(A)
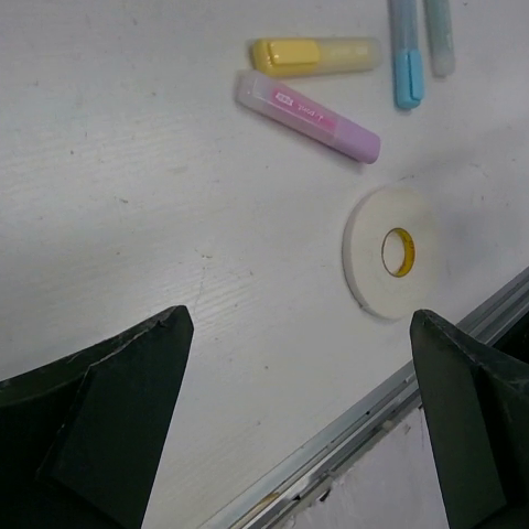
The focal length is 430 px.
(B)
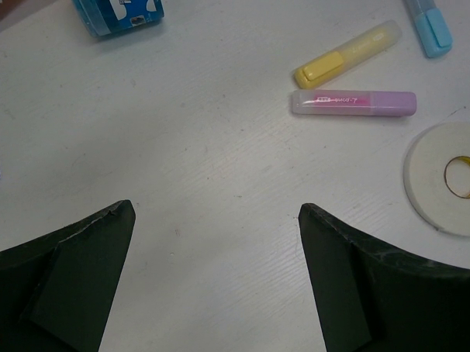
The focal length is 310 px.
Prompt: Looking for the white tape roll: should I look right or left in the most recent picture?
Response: Right.

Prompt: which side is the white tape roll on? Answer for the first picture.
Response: Right.

